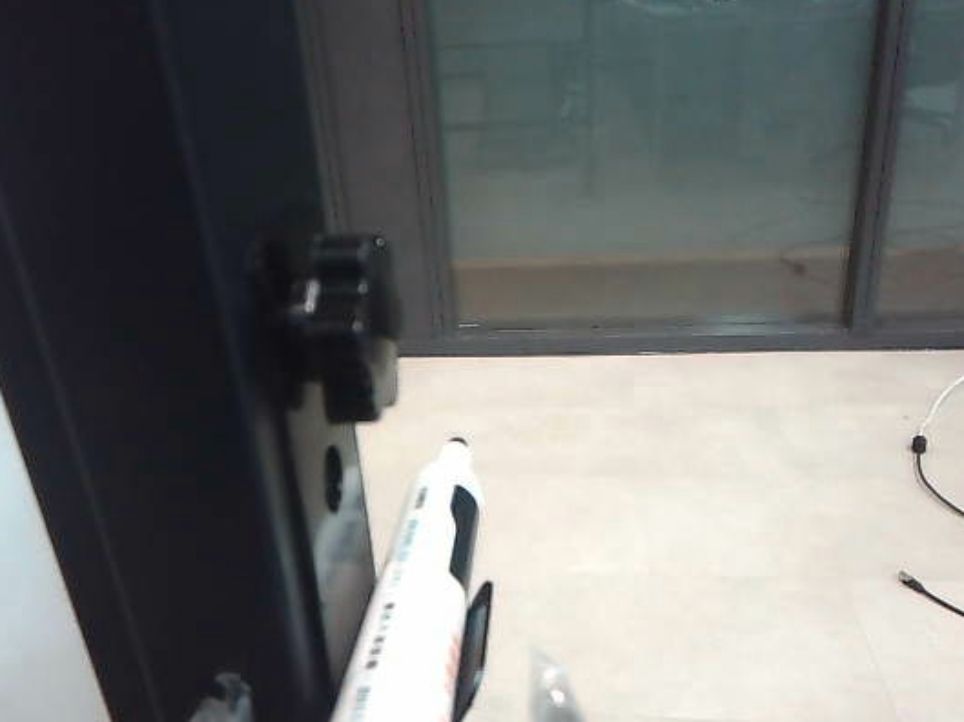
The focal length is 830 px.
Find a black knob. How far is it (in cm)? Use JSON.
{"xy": [343, 314], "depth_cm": 9.0}
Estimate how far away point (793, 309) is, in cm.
205.0
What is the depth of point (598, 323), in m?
2.104
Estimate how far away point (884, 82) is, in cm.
178.9
